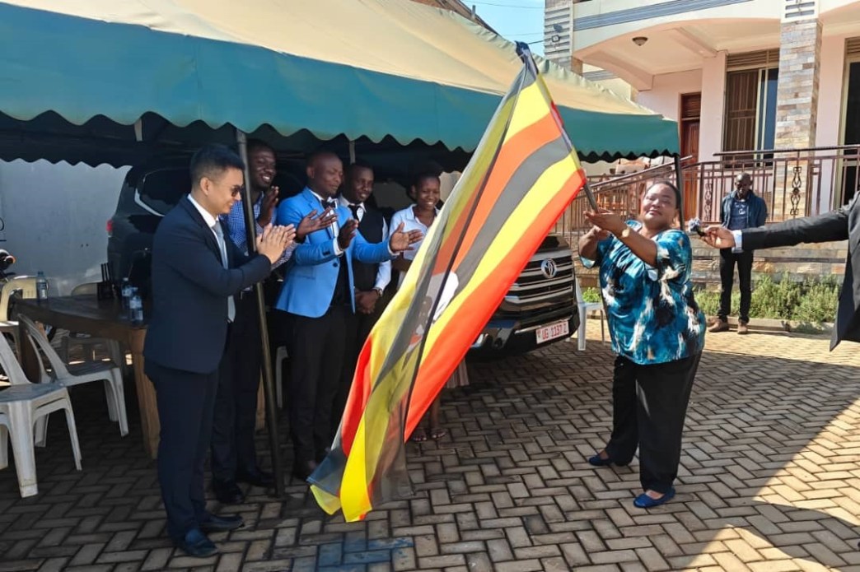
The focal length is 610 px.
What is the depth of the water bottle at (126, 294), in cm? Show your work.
Edges: (128, 278), (123, 308)
Actual span ≈ 22.8 cm
Span in pixels = √((128 - 123)² + (308 - 278)²) = 30 px
Depth = focal length · actual span / span in pixels = 610 · 22.8 / 30 = 463.6 cm
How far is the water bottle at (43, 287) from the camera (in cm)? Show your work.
Edges: (42, 271), (42, 300)
Actual span ≈ 24.1 cm
Span in pixels = 300 - 271 = 29 px
Depth = focal length · actual span / span in pixels = 610 · 24.1 / 29 = 506.9 cm
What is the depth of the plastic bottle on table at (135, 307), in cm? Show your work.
Edges: (135, 287), (137, 323)
Actual span ≈ 24.4 cm
Span in pixels = √((137 - 135)² + (323 - 287)²) = 36 px
Depth = focal length · actual span / span in pixels = 610 · 24.4 / 36 = 413.4 cm
